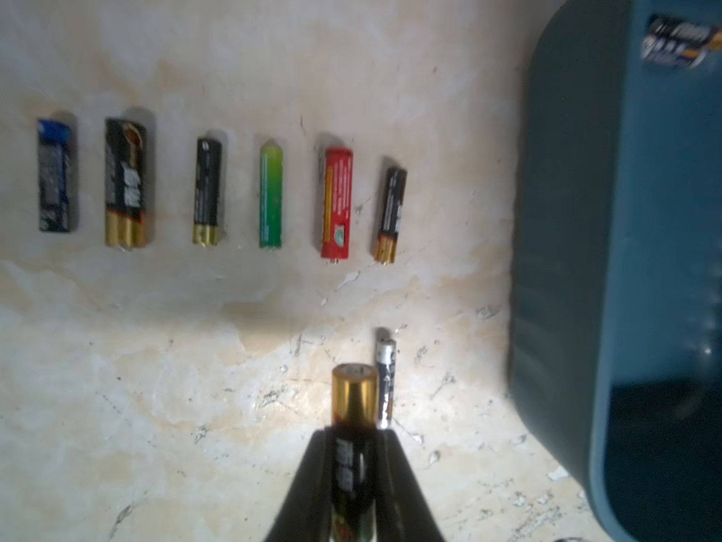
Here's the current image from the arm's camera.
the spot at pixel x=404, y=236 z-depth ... 6.1 inches.
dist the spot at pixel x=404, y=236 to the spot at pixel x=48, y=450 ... 7.6 inches.
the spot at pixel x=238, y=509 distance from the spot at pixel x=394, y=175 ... 7.0 inches.
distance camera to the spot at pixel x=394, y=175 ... 5.6 inches.
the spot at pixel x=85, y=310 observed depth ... 5.4 inches.
